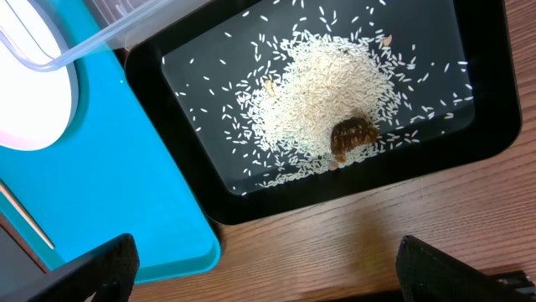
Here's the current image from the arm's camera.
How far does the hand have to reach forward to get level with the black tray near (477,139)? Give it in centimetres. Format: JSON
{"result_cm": 13.1}

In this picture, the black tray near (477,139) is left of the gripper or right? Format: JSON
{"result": "right"}

